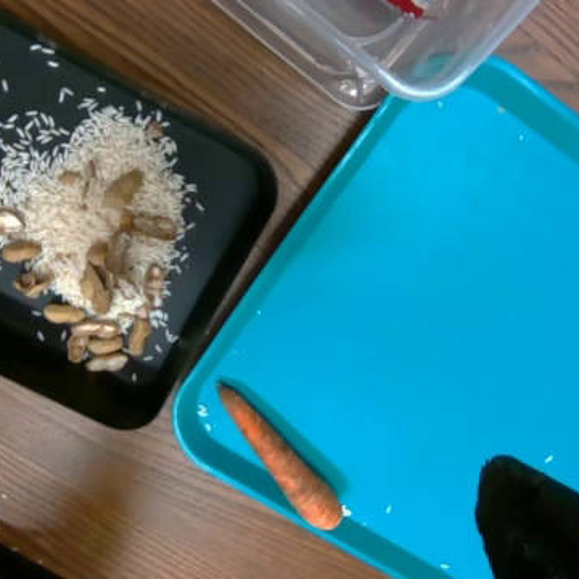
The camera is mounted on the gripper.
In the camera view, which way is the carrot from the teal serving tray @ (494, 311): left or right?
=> Left.
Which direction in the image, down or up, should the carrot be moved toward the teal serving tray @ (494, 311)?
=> Up.
